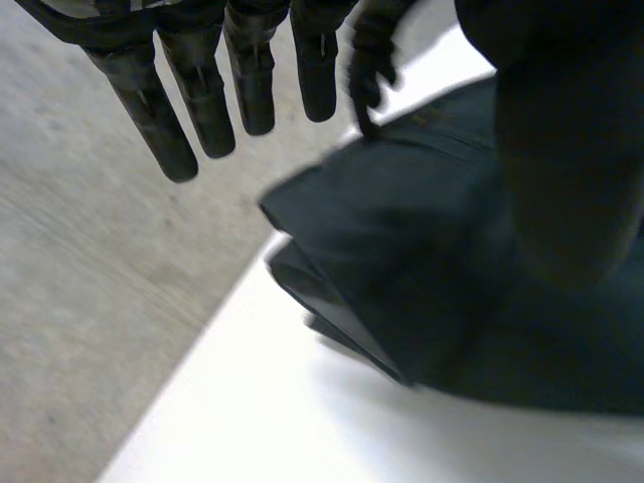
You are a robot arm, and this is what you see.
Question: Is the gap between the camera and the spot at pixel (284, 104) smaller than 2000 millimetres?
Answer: Yes.

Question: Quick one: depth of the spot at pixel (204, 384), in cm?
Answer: Estimated at 47.4 centimetres.

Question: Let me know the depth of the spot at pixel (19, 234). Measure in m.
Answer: I'd estimate 0.527 metres.

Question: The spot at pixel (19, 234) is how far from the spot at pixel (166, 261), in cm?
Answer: Estimated: 19.2 centimetres.

